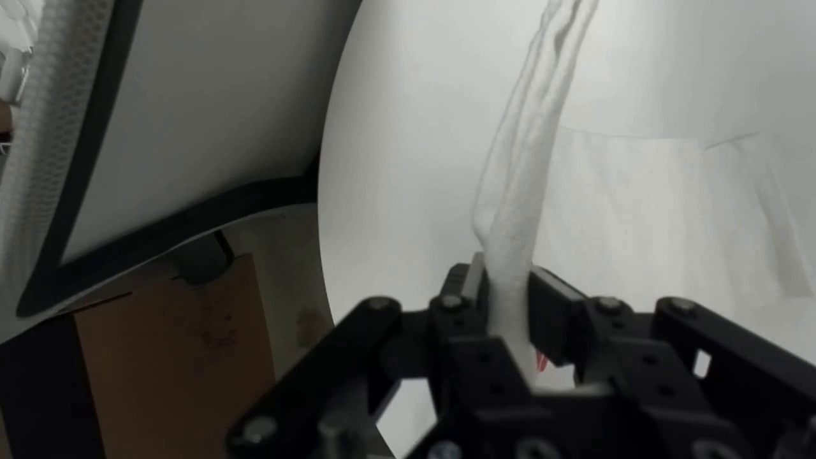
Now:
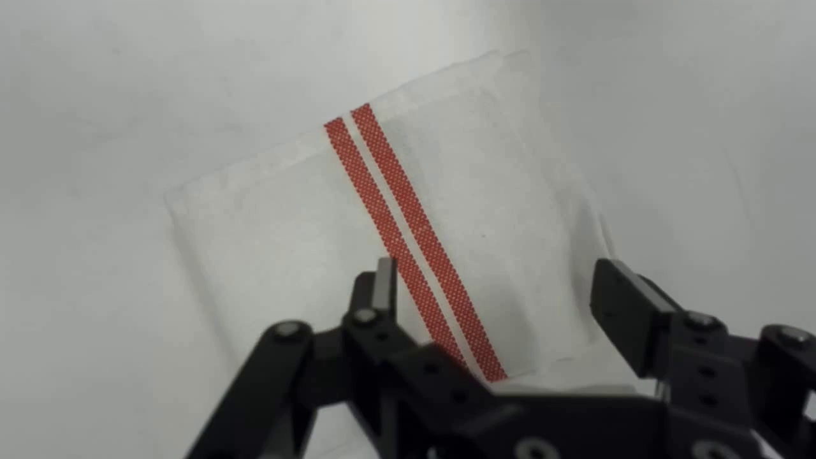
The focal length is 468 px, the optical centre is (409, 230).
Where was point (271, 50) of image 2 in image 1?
[620, 106]
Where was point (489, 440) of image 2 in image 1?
on the gripper
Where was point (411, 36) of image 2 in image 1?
[718, 98]
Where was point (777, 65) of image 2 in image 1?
out of view
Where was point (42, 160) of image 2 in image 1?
[460, 168]
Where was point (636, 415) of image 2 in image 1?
on the gripper
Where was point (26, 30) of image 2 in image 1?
[458, 92]
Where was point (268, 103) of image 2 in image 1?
[615, 137]
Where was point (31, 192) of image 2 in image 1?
[451, 186]
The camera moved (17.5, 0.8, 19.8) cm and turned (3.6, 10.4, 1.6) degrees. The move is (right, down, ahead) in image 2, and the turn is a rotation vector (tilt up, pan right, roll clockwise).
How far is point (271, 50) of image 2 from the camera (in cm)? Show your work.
Match in image 1: (620, 106)
Lens distortion: small
Corrected for the turn = (620, 106) rotated by (-3.6, -10.4, -1.6) degrees = (520, 139)
Shift in x = 520 - 271 = 249 px
Pixels from centre = 520 - 409 = 111 px
Depth = (focal length * move right - pixels from centre * move ahead) / shift = (468 * 17.5 - 111 * 19.8) / 249 = (8190 - 2197.8) / 249 = 5992.2 / 249 = 24.1 cm
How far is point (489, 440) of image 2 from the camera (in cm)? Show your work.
Match in image 1: it moves with the camera, so can't triangulate
Depth: about 7.4 cm
